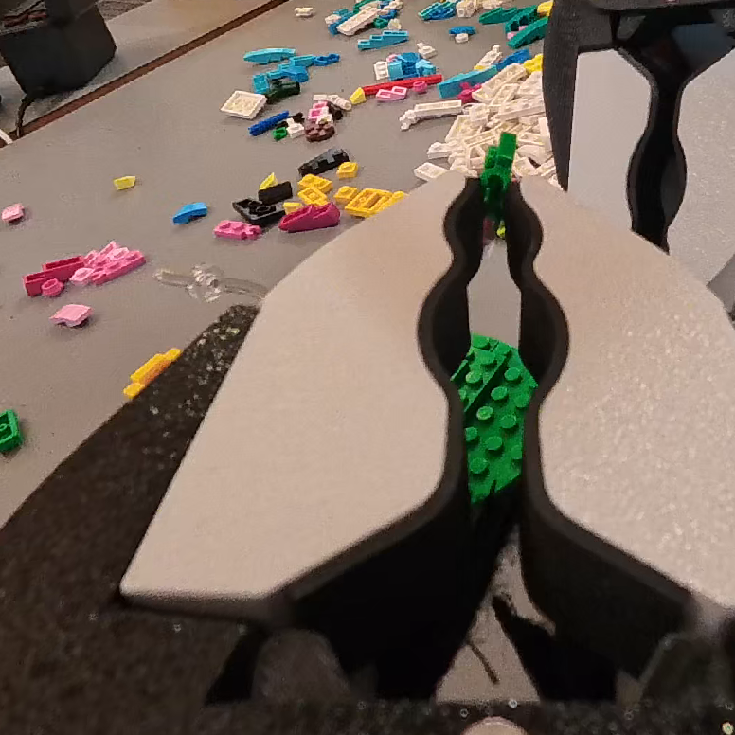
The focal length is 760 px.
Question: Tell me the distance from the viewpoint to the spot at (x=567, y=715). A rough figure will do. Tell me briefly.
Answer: The spot at (x=567, y=715) appears at a camera distance of 6 centimeters.

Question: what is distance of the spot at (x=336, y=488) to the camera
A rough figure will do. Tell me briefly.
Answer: The camera sees the spot at (x=336, y=488) at a depth of 8 centimeters.

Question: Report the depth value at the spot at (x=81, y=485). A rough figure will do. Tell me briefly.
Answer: From where the picture was taken, the spot at (x=81, y=485) is about 8 centimeters away.

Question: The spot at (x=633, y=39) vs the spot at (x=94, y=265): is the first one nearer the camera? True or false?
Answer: true

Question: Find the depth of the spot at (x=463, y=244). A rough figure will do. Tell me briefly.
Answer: The camera sees the spot at (x=463, y=244) at a depth of 12 centimeters.

